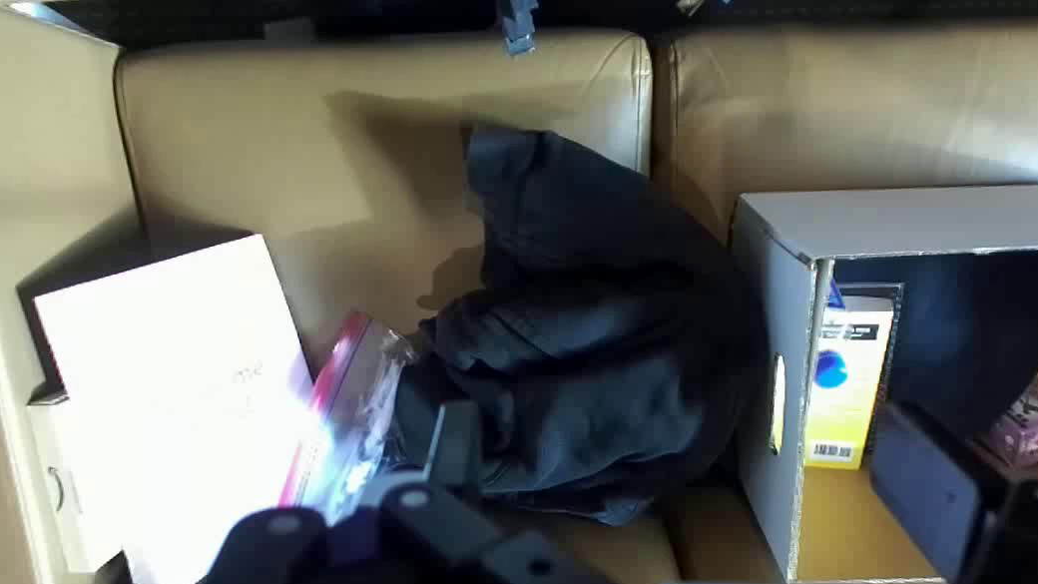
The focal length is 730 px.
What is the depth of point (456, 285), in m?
0.860
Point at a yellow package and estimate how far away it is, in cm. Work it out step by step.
Location: (867, 322)
Edge pixels: (829, 468), (861, 297)
Size in the image = √((861 − 829)² + (468 − 297)²) = 174 px
Actual size ≈ 22.0 cm
Depth = focal length × actual size ÷ size in the image = 730 × 22.0 ÷ 174 = 92.3 cm
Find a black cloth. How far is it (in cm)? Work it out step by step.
Location: (597, 350)
Edge pixels: (543, 509), (640, 175)
Size in the image = √((640 − 543)² + (509 − 175)²) = 348 px
Actual size ≈ 36.8 cm
Depth = focal length × actual size ÷ size in the image = 730 × 36.8 ÷ 348 = 77.2 cm
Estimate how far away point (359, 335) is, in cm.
83.8
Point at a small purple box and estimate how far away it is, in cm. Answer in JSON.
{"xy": [1027, 435], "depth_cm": 101.1}
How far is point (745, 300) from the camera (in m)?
0.743
